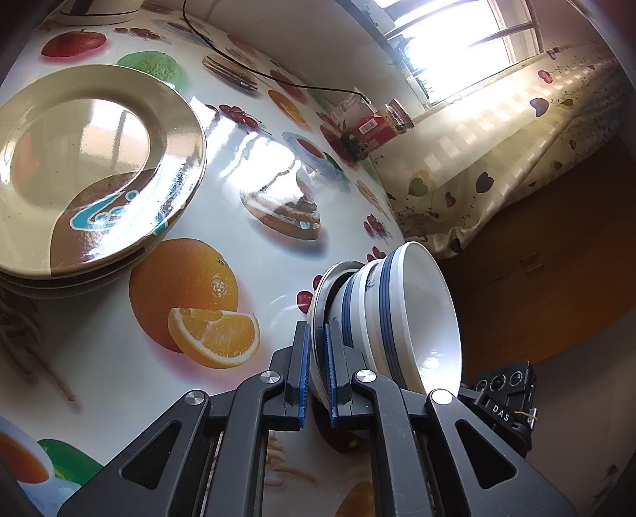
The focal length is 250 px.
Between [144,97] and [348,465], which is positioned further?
[348,465]

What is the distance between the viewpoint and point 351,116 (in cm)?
41.9

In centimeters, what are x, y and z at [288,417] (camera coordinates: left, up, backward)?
(0.9, -4.7, -6.6)

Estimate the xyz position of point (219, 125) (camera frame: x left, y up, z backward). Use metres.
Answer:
(0.089, 0.130, -0.183)

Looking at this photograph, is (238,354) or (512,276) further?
(512,276)

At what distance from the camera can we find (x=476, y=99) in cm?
41.3

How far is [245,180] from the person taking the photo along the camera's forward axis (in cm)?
18.4

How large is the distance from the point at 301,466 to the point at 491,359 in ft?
3.170

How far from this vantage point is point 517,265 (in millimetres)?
748

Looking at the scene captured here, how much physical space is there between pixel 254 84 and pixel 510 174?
0.620m

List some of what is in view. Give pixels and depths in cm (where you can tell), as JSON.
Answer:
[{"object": "fruit-print table", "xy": [247, 167], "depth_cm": 19.1}, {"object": "small plate", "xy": [324, 290]}]

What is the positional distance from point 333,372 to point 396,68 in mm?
671

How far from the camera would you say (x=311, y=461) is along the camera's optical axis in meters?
0.124

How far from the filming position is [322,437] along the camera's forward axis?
140 mm

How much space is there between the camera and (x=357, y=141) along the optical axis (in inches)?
15.71

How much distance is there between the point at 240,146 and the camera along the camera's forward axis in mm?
195

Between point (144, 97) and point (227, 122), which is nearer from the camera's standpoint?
point (144, 97)

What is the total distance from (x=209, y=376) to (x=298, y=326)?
0.178 feet
